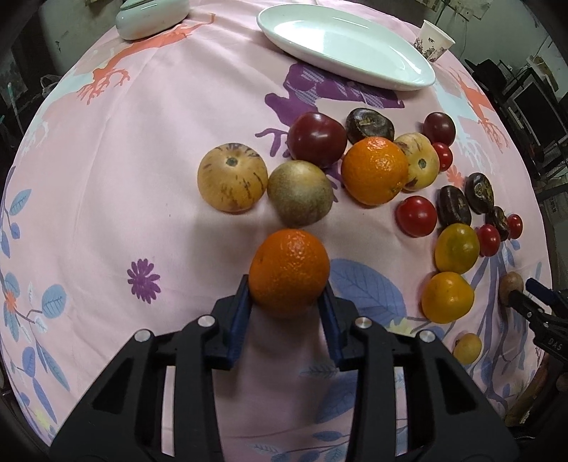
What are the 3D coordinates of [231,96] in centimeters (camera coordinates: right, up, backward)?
(-4.6, 11.5, -16.7)

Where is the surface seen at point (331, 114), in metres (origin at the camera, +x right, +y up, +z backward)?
(0.042, 0.099, -0.174)

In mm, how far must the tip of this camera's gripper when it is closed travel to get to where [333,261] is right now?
35

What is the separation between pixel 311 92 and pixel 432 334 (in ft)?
0.687

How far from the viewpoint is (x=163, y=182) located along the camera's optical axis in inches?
5.39

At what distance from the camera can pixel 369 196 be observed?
0.132 meters

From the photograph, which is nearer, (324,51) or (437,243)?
(437,243)

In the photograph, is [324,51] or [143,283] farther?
[324,51]

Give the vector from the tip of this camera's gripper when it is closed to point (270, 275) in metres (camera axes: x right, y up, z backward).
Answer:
(-0.006, 0.013, 0.035)

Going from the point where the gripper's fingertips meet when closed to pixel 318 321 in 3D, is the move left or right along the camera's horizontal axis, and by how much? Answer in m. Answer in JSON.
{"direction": "right", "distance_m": 0.021}

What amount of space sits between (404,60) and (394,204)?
278mm

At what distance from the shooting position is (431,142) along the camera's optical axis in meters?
0.180

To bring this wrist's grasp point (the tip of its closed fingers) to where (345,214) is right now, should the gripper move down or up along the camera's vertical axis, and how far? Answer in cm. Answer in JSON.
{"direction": "up", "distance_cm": 4.3}

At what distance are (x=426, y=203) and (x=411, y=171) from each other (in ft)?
0.084

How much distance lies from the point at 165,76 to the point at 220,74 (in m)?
0.065

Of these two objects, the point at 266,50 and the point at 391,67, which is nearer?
the point at 266,50

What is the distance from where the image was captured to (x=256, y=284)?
0.327 ft

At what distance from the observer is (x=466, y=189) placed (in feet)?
0.559

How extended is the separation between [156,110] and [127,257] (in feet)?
0.433

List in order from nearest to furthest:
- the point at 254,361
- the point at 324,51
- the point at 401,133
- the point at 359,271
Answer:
the point at 254,361, the point at 359,271, the point at 401,133, the point at 324,51

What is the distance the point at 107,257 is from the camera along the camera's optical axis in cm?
11.4

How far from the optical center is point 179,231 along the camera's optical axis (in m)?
0.129

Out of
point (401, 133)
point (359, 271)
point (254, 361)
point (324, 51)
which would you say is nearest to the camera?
point (254, 361)

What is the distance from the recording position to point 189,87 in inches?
6.54

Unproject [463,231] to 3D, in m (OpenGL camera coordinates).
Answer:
(0.135, -0.004, -0.123)

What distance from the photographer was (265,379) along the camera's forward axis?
0.349 ft

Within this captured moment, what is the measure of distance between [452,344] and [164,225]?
24.6 cm
